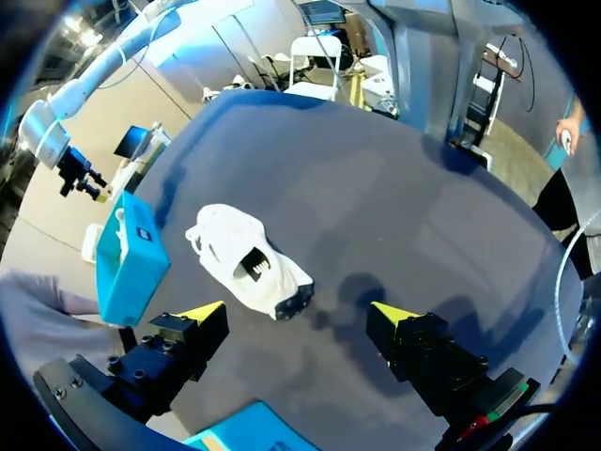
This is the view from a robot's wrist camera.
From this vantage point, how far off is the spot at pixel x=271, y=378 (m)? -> 0.275 metres.
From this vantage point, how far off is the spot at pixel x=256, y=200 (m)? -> 0.425 metres.
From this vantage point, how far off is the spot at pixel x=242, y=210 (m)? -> 0.429 metres.
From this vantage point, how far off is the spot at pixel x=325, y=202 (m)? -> 0.366 metres.
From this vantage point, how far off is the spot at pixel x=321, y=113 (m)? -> 0.469 metres.
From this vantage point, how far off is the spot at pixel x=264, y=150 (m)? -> 0.480 metres.
